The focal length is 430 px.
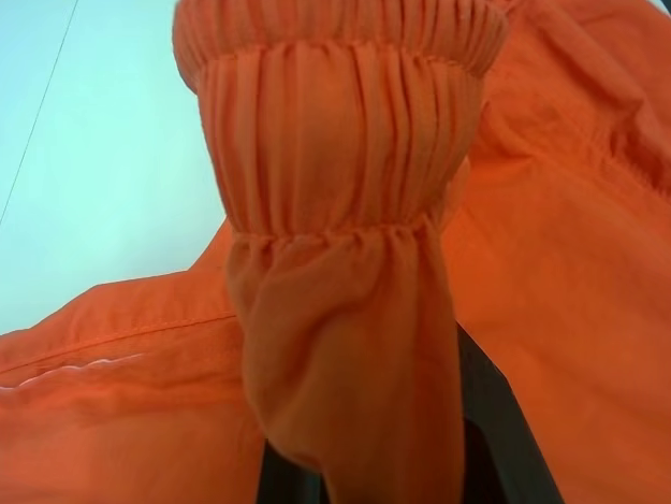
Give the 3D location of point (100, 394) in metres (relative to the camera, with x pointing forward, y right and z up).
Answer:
(0.129, -0.072, -0.044)

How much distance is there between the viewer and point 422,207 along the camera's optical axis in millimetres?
63

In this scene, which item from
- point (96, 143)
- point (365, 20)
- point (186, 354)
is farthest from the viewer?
point (96, 143)

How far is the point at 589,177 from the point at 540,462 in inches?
4.87

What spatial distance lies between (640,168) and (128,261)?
0.230m

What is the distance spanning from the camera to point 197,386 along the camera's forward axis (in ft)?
0.408

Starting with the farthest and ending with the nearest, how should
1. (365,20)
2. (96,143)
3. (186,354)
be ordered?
(96,143), (186,354), (365,20)

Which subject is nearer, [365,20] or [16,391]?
[365,20]

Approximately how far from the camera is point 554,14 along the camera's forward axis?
0.575ft

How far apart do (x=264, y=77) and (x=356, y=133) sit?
0.017 metres

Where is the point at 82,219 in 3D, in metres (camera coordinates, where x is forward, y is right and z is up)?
(0.241, -0.145, 0.018)

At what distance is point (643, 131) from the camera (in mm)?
151

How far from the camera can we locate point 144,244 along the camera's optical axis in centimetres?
22.2

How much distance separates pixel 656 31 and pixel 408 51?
17.5 centimetres

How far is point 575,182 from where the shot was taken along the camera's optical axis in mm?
147

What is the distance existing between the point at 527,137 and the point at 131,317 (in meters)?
0.153

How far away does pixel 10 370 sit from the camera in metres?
0.140

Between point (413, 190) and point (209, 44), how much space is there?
3.7 cm

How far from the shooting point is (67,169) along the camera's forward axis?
10.27 inches

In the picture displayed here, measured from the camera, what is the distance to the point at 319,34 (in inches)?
2.39

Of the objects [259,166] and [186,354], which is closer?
[259,166]

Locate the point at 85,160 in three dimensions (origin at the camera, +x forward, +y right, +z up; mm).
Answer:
(261, -156, 57)

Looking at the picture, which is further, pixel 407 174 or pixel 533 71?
pixel 533 71
